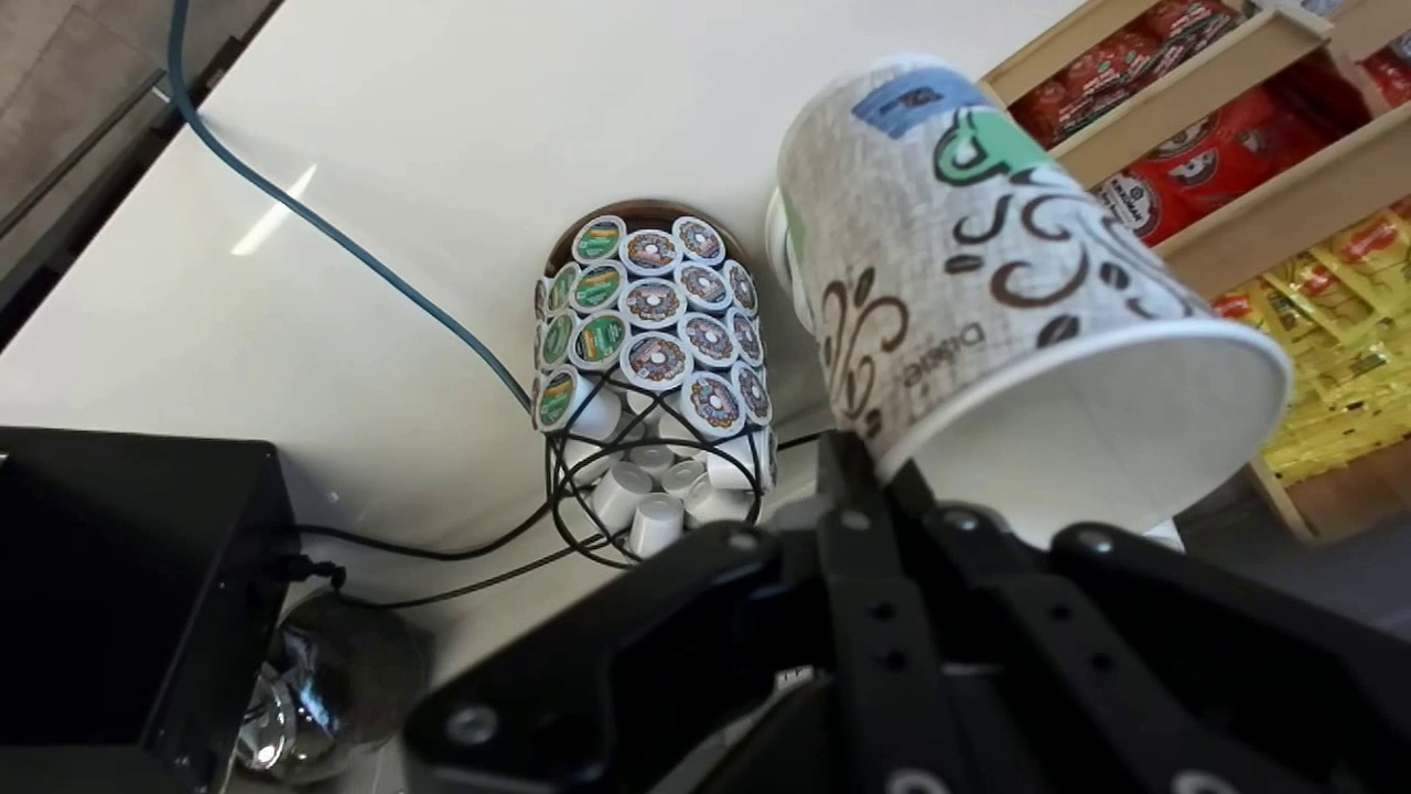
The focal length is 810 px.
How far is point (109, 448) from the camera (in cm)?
81.2
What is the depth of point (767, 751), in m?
0.084
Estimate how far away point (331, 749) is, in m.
0.972
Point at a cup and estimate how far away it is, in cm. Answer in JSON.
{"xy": [967, 251], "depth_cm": 15.0}
